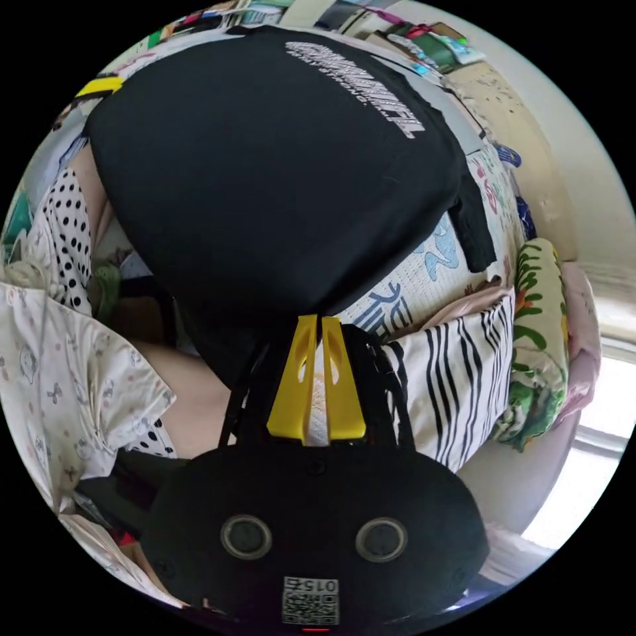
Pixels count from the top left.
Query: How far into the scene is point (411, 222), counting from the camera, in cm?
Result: Close to 18.4 cm.
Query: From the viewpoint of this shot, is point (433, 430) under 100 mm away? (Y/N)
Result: N
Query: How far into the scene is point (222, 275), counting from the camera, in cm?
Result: Around 12.7 cm.
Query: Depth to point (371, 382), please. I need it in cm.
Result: It's about 7.5 cm away.
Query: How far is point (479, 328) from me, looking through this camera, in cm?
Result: I'd say 21.7 cm.
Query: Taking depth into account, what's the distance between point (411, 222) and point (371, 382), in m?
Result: It comes to 0.199 m.
